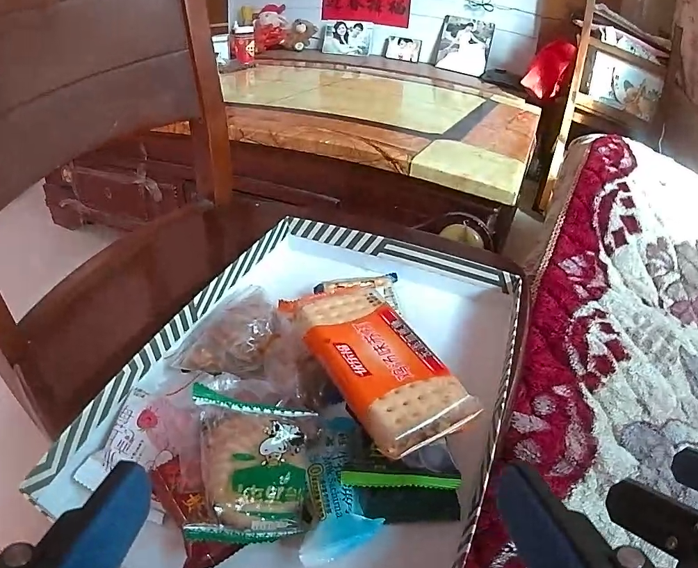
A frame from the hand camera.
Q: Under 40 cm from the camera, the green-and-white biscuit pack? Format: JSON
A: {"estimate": true}
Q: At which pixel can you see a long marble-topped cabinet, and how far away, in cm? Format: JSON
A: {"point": [370, 114], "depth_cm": 82.0}
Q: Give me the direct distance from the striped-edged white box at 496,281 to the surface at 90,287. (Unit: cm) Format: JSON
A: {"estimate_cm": 37.9}
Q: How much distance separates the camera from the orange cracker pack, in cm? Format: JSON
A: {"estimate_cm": 21.0}
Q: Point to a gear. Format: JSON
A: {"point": null}
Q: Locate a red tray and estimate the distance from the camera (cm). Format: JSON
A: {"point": null, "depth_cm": null}
